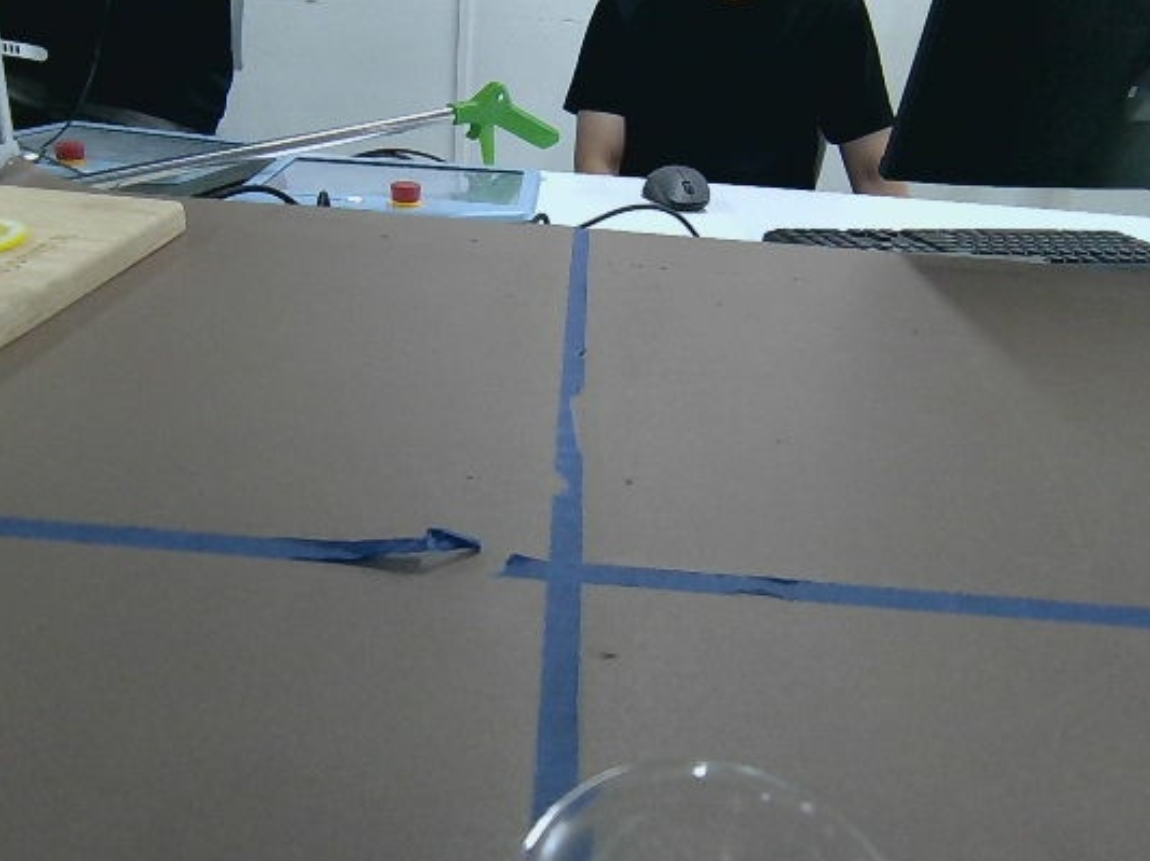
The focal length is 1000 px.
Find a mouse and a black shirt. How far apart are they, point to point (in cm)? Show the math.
Mouse: at (676, 188), depth ≈ 117.3 cm
Black shirt: at (730, 87), depth ≈ 160.1 cm
Gap across the image ≈ 30.1 cm
Depth gap = 160.1 − 117.3 = 42.8 cm
Distance = √(gap across the image² + depth gap²) = √(30.1² + 42.8²) = 52.3 cm
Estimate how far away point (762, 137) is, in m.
1.623
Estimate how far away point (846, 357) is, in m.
0.473
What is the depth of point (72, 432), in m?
0.351
